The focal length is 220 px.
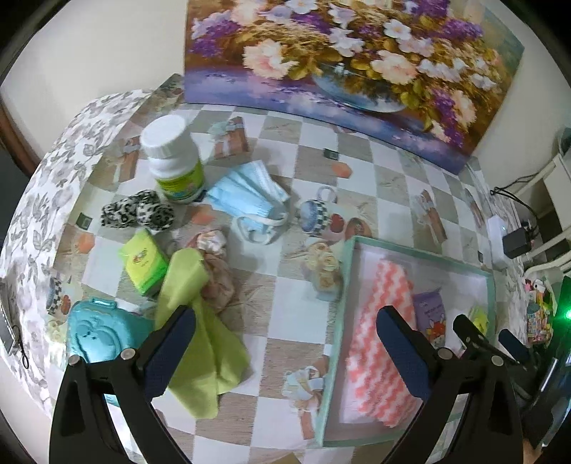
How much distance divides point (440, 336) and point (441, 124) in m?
0.371

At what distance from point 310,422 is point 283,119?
44.3 centimetres

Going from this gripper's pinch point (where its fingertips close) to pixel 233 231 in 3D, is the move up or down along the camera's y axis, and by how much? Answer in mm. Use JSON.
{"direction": "up", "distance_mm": 50}

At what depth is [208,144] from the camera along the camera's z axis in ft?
0.970

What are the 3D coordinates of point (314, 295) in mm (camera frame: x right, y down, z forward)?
(34, 56, 237)

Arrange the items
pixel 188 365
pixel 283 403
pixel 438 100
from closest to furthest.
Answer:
1. pixel 188 365
2. pixel 283 403
3. pixel 438 100

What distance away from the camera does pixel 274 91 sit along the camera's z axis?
0.308 m

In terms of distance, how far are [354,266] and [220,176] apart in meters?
0.209

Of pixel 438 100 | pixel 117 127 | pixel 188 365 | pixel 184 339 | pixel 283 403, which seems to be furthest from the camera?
pixel 117 127

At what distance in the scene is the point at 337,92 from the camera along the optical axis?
0.971ft

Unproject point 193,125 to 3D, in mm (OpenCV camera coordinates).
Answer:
(-153, -203, 309)

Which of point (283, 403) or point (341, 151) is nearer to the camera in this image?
point (283, 403)

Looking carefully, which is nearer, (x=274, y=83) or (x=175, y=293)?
(x=175, y=293)

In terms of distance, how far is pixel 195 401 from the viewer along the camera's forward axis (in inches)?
6.54

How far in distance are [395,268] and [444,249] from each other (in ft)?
0.492

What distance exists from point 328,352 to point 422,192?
11.77 inches

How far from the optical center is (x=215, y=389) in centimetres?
17.4

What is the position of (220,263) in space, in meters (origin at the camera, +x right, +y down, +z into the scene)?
(-0.064, 0.018, 0.214)

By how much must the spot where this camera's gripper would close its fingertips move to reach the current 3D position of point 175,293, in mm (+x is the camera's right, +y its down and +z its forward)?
(-92, 6, 37)

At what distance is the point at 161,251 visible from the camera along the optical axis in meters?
0.212

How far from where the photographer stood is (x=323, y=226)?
268 mm

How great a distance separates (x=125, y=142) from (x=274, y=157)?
25.8cm

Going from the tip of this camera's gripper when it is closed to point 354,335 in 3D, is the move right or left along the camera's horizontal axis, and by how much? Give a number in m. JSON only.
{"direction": "right", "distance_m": 0.076}

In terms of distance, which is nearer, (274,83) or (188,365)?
(188,365)

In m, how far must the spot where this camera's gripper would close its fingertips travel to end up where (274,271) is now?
0.112

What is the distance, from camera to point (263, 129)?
318 mm

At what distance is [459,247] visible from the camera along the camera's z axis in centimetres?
29.2
